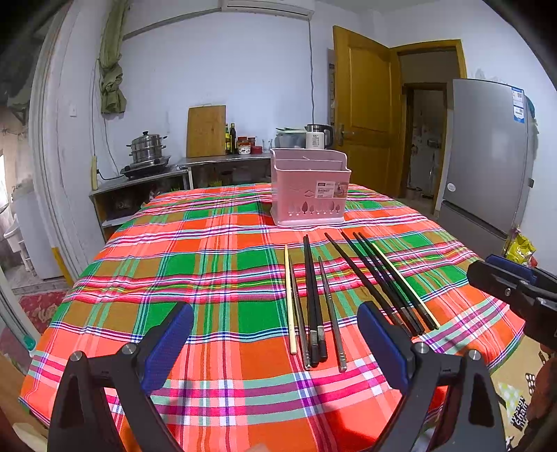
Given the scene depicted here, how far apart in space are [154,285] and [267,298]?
0.502ft

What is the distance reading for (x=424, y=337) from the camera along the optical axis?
0.568ft

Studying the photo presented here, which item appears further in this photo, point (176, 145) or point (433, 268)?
point (176, 145)

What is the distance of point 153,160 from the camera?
1168 mm

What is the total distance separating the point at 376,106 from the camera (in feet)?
4.905

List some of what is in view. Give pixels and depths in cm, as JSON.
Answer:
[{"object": "steamer pot", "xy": [148, 148], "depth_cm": 117.7}, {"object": "kettle", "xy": [319, 136], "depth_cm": 139.4}, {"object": "counter", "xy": [209, 162], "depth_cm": 125.0}, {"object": "wooden door", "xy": [364, 104], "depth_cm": 145.8}, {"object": "plaid tablecloth", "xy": [216, 271], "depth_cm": 28.2}, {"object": "pink utensil basket", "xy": [308, 186], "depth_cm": 37.8}]

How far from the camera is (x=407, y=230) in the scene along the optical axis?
1.272 ft

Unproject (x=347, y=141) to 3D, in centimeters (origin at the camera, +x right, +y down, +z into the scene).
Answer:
(59.3, -85.2, 157.4)

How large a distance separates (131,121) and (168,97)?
36.4 cm

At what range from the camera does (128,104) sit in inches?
46.07

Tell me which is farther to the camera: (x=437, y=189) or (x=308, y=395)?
(x=437, y=189)

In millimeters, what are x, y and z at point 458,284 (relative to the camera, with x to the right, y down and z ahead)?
(275, 62, 231)

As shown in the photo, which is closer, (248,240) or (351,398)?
(351,398)

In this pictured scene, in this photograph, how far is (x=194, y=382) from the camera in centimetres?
14.2

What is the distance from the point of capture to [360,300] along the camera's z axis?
0.234m

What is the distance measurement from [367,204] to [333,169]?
0.527ft

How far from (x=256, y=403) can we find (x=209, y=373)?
48mm

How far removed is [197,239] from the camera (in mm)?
357
